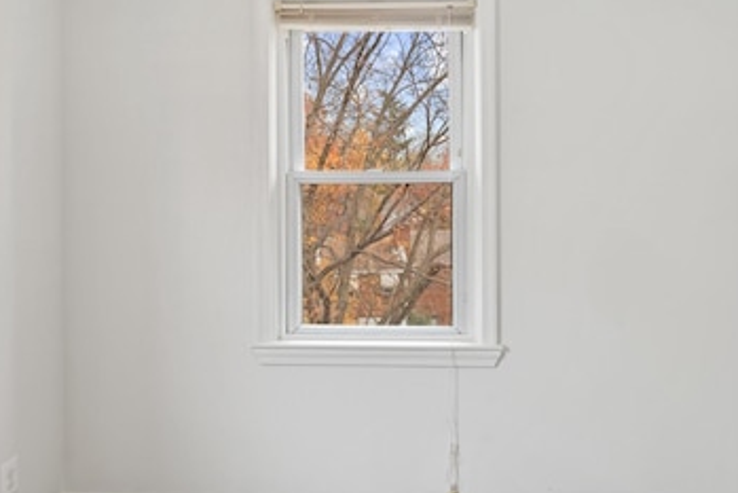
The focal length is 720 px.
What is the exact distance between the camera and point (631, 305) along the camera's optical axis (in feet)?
8.13

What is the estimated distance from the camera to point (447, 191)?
2.65m

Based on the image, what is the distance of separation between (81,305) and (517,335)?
158 centimetres

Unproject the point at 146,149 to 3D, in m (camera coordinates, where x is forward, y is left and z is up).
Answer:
(2.60, 0.80, 0.35)

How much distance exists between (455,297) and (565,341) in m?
0.42

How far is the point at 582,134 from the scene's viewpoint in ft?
8.06

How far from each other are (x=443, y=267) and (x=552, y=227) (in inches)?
17.0

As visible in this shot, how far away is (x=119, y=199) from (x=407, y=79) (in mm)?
1143

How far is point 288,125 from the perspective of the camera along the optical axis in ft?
8.76

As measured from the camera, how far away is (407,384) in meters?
2.58

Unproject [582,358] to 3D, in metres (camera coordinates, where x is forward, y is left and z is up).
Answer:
(2.50, -0.74, -0.39)

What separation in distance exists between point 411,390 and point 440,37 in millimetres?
1291

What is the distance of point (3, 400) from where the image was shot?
227 cm

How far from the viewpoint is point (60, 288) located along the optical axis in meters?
2.62

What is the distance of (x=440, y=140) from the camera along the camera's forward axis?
2.64 meters

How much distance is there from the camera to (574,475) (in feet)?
8.30

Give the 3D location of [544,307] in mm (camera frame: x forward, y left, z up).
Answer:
(2508, -613, -212)

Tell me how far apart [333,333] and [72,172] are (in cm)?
112
